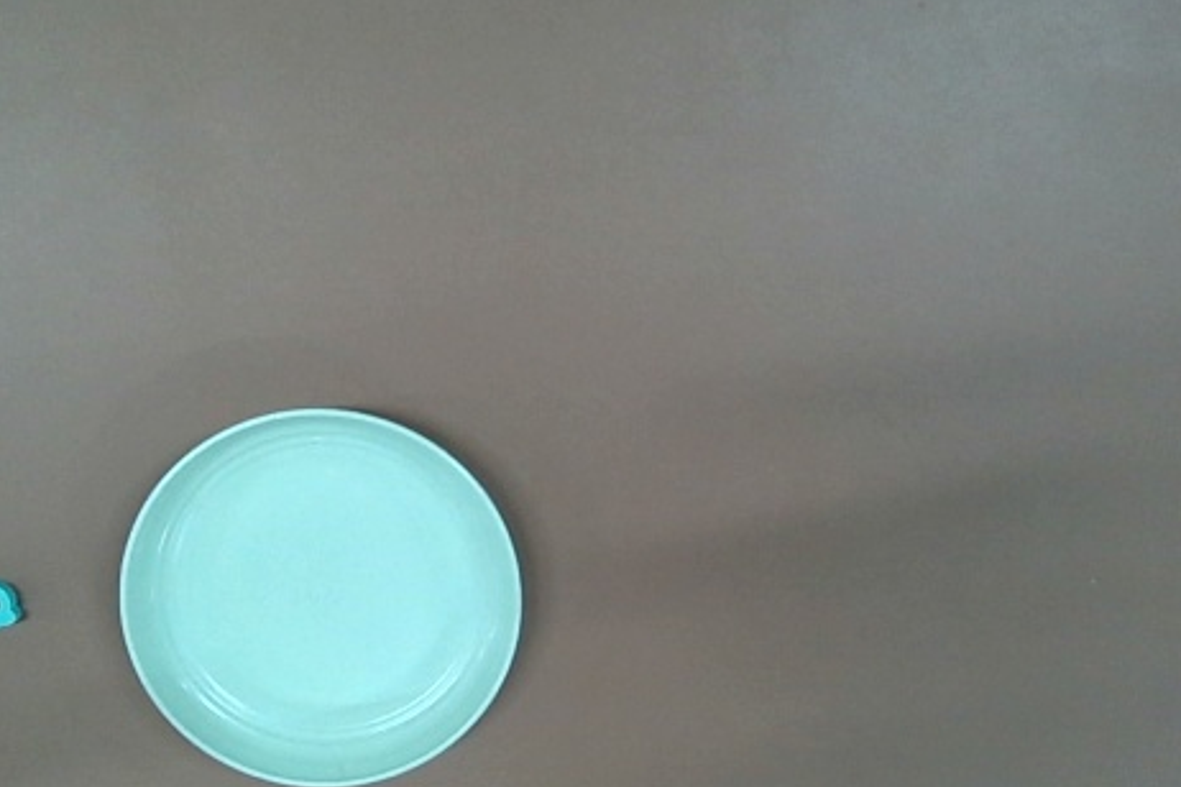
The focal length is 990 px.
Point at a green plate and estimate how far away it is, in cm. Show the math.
Position in the image: (320, 596)
Edges: (118, 599), (522, 599)
Span in pixels = 522 - 118 = 404 px
Real span ≈ 20.0 cm
Distance = focal length · real span / span in pixels = 990 · 20.0 / 404 = 49.0 cm
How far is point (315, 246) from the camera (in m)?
0.479
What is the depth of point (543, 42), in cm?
46.4
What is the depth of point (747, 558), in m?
0.524
